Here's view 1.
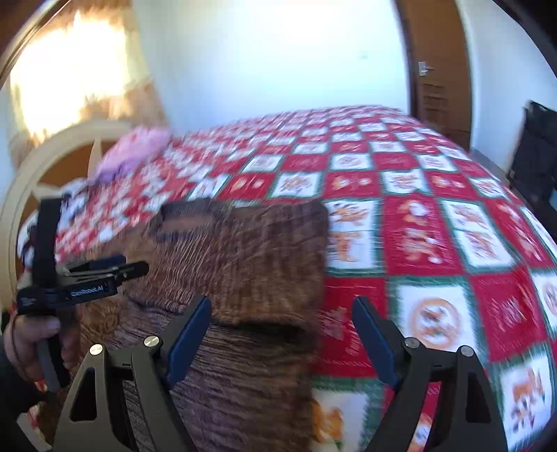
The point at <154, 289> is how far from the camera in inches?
8.5
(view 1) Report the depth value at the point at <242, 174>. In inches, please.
17.2
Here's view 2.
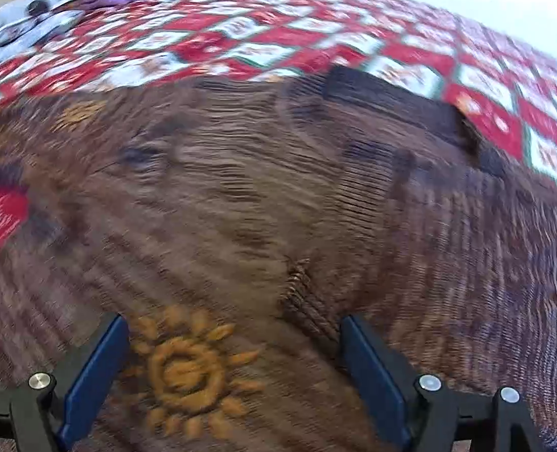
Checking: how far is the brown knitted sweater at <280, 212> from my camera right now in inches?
5.8
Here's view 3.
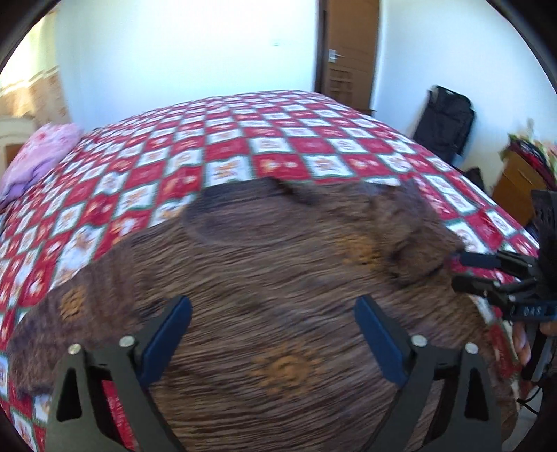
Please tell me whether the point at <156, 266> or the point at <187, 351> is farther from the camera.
point at <156, 266>
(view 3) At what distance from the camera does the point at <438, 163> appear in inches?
17.6
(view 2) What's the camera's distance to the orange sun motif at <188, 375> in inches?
4.0
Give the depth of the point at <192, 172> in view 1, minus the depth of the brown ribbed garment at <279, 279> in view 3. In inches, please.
15.1
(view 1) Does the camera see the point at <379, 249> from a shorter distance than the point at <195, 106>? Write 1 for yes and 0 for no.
1
